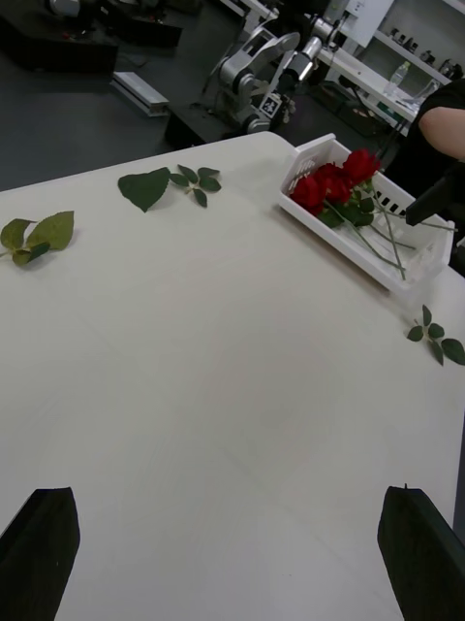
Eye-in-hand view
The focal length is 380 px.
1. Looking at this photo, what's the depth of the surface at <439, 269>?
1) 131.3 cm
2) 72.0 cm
2
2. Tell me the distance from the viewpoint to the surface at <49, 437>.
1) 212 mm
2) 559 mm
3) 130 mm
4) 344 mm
4
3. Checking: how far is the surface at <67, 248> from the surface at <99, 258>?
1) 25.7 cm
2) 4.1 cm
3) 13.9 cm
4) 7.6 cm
2
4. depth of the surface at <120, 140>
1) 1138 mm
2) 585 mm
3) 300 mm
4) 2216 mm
4
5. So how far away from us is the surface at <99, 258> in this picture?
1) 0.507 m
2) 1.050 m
1
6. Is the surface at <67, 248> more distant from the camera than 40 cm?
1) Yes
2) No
1
